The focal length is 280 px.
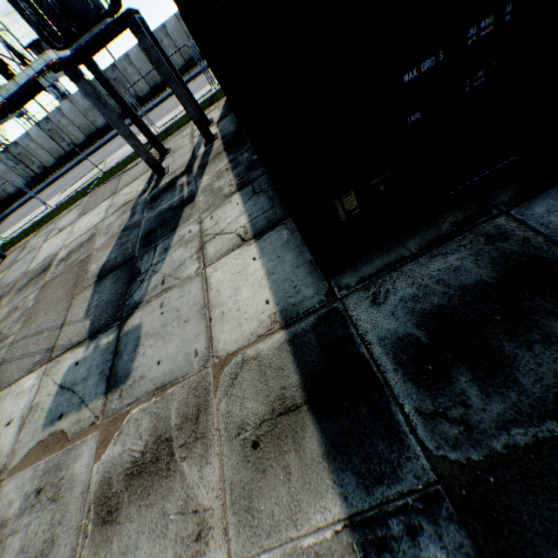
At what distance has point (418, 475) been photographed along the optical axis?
2.17 metres

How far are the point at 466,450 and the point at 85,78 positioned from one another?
11389 mm

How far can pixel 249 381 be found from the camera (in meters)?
3.35

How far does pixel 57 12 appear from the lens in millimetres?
6699

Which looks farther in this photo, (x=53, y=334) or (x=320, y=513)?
(x=53, y=334)

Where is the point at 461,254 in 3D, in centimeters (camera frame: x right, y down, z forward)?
(201, -27, 307)

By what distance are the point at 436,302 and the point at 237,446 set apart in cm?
258

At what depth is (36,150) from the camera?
2494 centimetres

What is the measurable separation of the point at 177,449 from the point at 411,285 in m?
3.29

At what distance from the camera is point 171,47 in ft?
74.4

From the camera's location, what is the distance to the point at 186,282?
5.25 metres

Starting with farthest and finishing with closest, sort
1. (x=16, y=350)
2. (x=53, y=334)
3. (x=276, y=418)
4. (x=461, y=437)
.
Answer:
1. (x=16, y=350)
2. (x=53, y=334)
3. (x=276, y=418)
4. (x=461, y=437)

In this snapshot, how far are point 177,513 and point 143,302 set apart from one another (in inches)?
146

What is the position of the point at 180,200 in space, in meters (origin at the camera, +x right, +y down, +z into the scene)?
(-2.77, -2.21, 7.82)

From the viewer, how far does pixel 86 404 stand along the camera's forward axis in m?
4.48

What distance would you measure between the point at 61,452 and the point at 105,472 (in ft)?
3.87

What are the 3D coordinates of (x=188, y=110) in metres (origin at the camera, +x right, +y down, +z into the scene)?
(-2.87, -5.37, 8.88)

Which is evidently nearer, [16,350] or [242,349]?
[242,349]

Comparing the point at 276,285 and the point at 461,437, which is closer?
the point at 461,437

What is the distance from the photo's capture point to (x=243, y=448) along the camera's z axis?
9.56 ft

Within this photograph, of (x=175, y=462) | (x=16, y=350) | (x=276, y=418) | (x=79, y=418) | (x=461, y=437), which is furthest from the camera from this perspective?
(x=16, y=350)

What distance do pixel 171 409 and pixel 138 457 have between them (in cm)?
63

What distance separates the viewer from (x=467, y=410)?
2.26 metres
